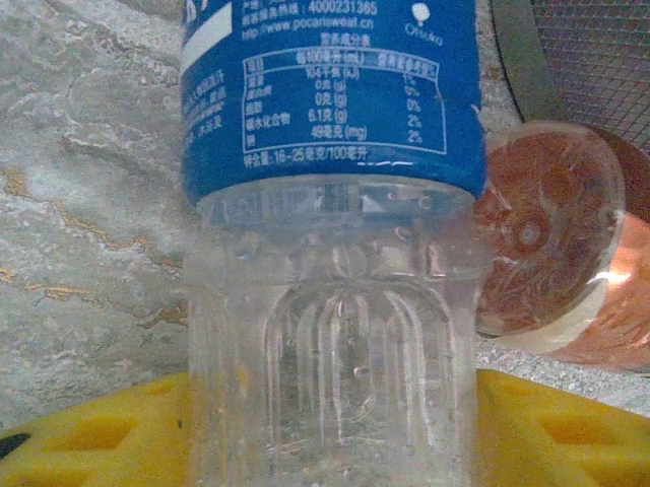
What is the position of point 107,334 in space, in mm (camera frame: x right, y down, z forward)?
(-56, 23, 99)

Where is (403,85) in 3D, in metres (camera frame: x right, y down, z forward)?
(0.012, -0.025, 0.063)

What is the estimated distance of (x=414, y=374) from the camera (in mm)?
65

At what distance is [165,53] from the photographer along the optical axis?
111mm

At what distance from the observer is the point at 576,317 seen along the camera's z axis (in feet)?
0.267

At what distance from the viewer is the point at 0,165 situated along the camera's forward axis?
9.5 cm

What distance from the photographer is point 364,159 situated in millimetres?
62

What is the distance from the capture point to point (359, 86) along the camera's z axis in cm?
6.2

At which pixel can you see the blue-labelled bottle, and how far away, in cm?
[325, 152], 6.1 cm

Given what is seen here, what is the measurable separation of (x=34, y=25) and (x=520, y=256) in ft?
0.438

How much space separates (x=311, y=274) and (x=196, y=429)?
1.59 inches

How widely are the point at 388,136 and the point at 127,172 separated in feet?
0.248

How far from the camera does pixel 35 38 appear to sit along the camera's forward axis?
0.327ft

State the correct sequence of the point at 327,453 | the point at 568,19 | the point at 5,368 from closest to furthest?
the point at 327,453
the point at 5,368
the point at 568,19

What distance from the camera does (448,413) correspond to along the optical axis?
67mm

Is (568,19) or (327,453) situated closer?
(327,453)

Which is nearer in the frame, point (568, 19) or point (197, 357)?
point (197, 357)
